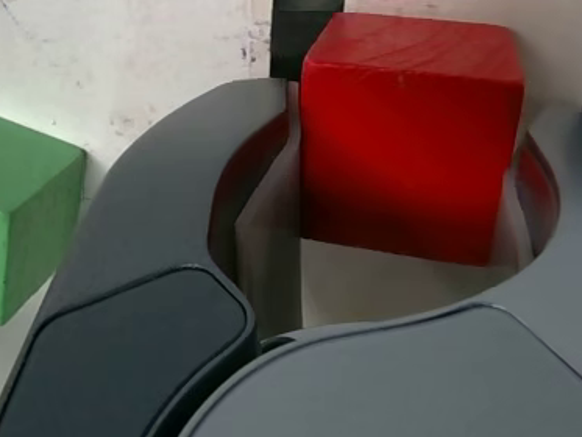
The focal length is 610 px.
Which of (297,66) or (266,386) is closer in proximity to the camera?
(266,386)

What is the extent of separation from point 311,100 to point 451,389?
0.206 feet

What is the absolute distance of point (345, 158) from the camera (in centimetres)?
11.1

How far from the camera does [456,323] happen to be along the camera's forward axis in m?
0.07

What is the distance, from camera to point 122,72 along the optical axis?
0.548 ft

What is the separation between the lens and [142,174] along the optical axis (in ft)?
0.30

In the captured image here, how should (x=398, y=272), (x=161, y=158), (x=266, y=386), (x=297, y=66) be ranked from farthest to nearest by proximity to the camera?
1. (x=398, y=272)
2. (x=297, y=66)
3. (x=161, y=158)
4. (x=266, y=386)

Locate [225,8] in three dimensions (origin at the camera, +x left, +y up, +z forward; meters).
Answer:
(0.017, 0.054, 0.152)

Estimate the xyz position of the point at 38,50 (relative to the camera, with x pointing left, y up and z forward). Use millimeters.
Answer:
(72, 48, 168)

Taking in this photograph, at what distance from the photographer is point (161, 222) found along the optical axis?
3.29 inches

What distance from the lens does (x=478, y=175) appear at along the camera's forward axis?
0.11 meters

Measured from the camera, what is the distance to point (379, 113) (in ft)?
0.35

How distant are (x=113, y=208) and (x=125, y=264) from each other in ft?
0.04

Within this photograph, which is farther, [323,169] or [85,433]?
[323,169]

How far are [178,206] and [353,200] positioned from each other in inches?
1.55

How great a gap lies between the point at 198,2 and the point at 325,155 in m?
0.07

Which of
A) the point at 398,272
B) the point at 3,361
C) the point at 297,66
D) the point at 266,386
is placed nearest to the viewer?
the point at 266,386

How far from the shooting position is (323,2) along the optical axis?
0.15m

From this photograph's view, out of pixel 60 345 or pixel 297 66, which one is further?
pixel 297 66

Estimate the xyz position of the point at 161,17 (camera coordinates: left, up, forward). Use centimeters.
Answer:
(3.4, 5.3, 15.7)

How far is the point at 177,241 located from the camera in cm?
8.1

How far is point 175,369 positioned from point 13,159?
0.407ft
